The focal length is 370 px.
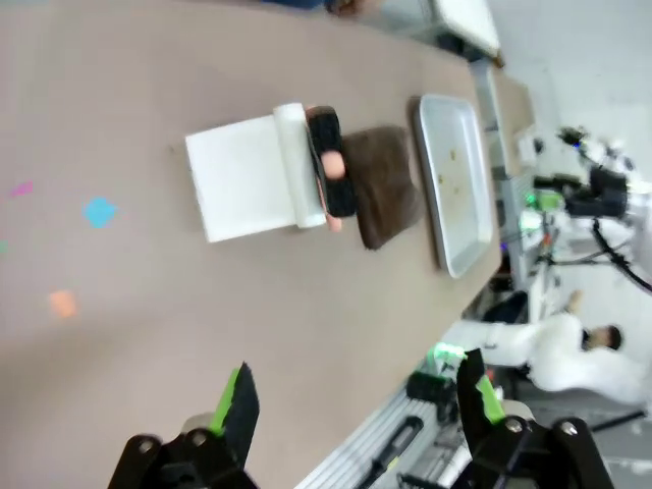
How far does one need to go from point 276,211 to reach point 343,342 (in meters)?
0.231

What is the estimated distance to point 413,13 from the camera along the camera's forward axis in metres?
2.091

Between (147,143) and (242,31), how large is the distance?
18.0cm

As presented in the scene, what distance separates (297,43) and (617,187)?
0.537m

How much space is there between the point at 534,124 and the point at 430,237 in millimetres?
2466

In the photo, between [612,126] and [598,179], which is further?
[612,126]

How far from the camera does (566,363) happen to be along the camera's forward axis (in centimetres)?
71.0

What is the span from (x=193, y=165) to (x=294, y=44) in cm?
22.3

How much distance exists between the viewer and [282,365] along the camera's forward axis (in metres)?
0.404

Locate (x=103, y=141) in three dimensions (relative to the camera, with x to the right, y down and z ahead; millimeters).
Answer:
(-184, -90, 259)

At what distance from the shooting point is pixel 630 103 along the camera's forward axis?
89.51 inches

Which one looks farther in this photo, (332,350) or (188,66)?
(332,350)

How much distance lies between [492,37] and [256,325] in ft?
4.568

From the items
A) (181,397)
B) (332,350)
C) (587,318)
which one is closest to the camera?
(181,397)

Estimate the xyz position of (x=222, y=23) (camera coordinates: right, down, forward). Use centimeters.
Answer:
(-11.2, -24.6, 34.0)

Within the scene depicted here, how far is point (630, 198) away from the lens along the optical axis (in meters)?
0.455

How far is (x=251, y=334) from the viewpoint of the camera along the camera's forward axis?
0.374 metres

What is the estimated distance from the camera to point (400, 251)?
0.589 meters

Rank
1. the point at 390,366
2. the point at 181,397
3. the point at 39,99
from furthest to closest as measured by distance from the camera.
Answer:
the point at 390,366 > the point at 181,397 > the point at 39,99

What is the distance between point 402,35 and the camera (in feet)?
3.955

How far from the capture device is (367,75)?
0.531 metres

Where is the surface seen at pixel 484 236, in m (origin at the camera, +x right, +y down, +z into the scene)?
(0.397, -0.033, 0.870)

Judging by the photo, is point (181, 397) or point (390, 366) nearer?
point (181, 397)
